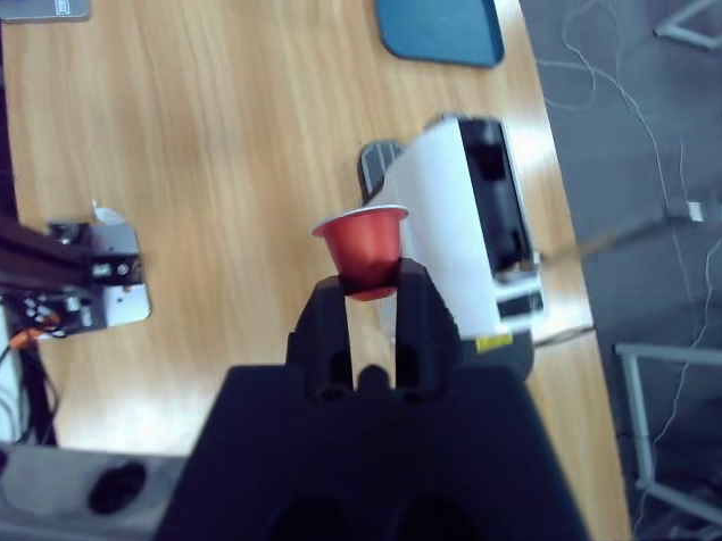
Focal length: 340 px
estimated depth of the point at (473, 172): 30 centimeters
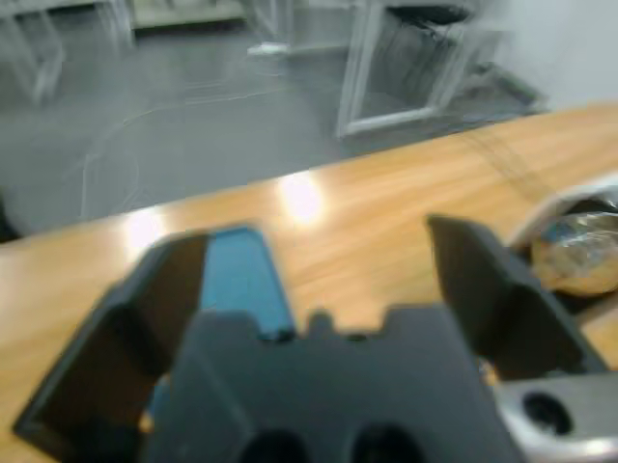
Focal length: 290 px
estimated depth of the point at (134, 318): 7 centimeters
